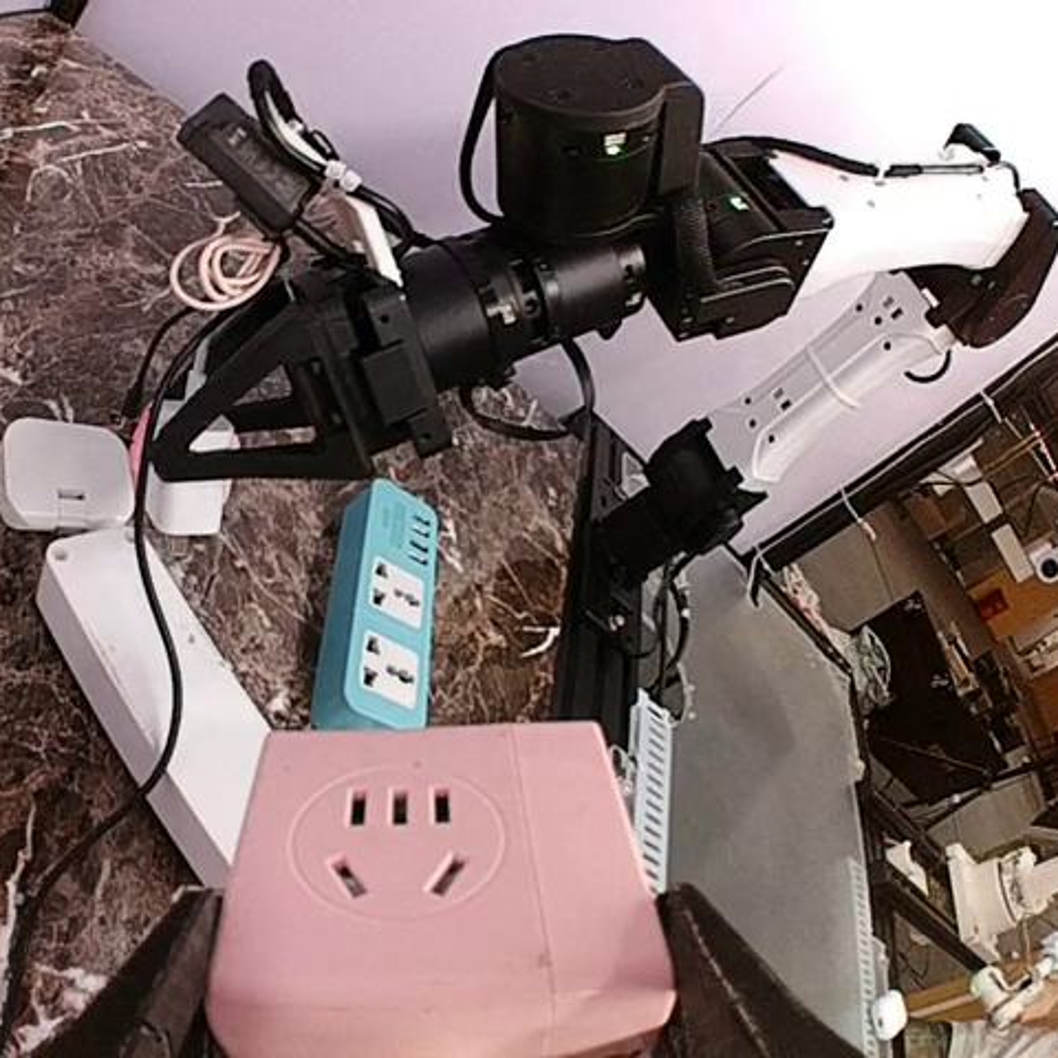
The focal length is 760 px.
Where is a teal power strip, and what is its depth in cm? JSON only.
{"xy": [375, 649], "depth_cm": 37.5}
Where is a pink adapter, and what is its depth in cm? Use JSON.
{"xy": [439, 898], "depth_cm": 9.0}
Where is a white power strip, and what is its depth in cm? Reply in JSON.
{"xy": [91, 600], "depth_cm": 27.9}
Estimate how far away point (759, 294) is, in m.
0.29
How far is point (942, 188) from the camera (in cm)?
31.7
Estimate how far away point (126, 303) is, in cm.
42.9
